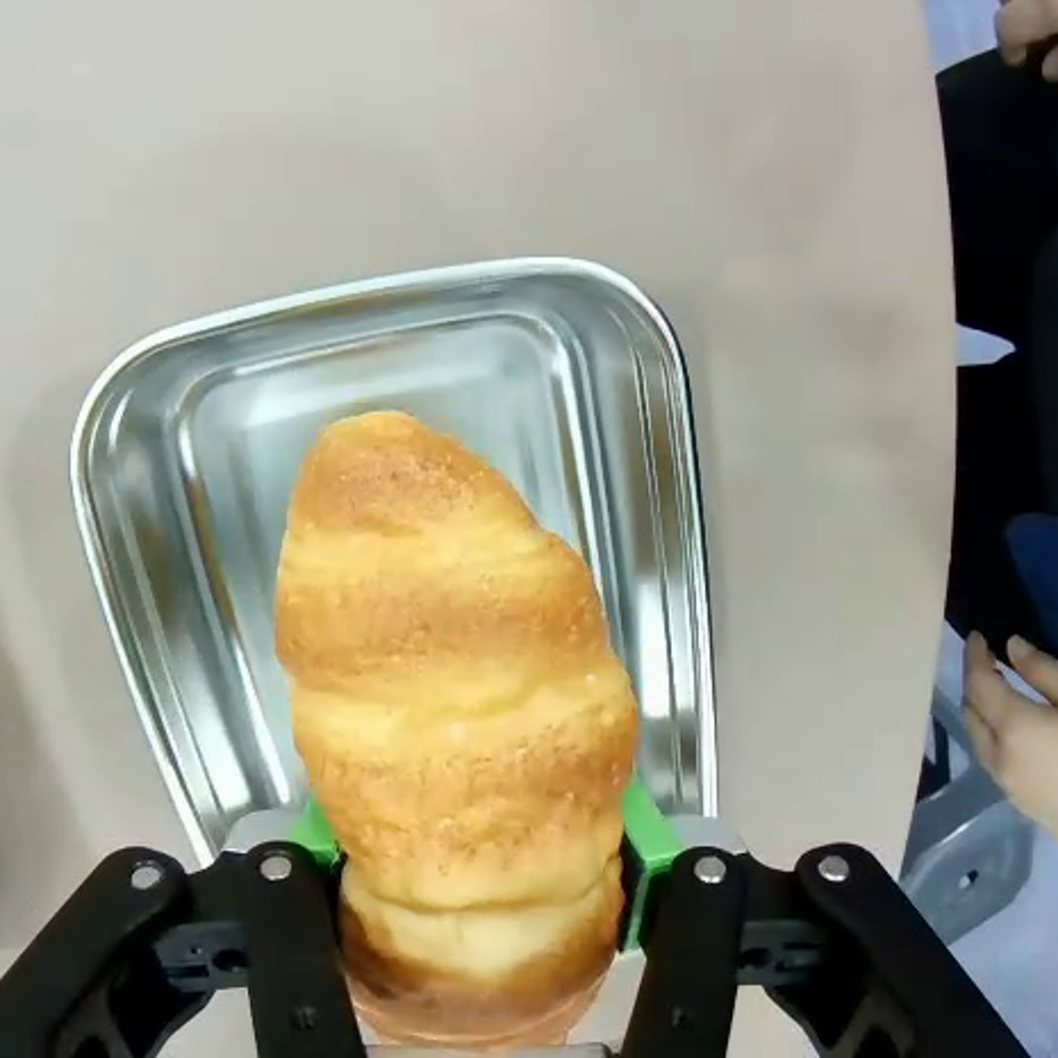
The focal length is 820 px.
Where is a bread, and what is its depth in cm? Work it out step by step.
Location: (460, 688)
Edges: (305, 762), (631, 689)
Size in the image = √((631 − 305)² + (762 − 689)²) = 334 px
Real size ≈ 4.4 cm
Distance = focal length × real size / size in the image = 820 × 4.4 / 334 = 10.8 cm
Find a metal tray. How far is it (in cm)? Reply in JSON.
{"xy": [535, 358], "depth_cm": 20.9}
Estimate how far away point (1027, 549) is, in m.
0.326
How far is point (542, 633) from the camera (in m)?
0.101
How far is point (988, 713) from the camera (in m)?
0.331
